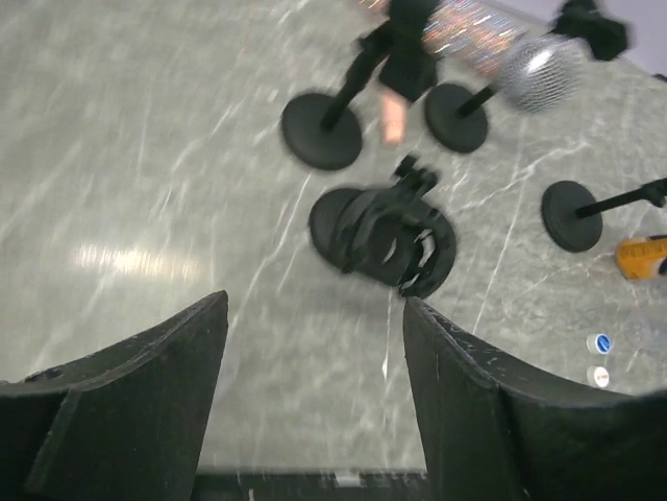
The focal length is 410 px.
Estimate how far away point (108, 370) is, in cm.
8.0
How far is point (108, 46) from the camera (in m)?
0.460
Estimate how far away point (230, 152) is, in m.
0.482
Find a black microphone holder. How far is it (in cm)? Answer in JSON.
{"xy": [570, 209], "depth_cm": 62.1}
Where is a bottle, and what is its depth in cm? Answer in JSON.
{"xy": [640, 256], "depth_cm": 61.5}
